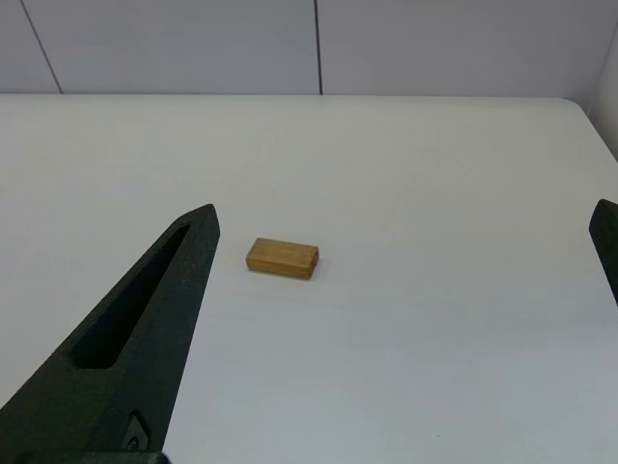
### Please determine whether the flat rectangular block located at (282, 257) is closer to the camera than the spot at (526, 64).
yes

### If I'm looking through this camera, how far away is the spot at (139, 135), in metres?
0.648 m

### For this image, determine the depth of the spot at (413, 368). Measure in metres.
0.331 m

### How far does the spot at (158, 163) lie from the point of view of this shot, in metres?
0.585 m

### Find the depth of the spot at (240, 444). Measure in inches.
11.9 in

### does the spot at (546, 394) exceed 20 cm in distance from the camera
yes

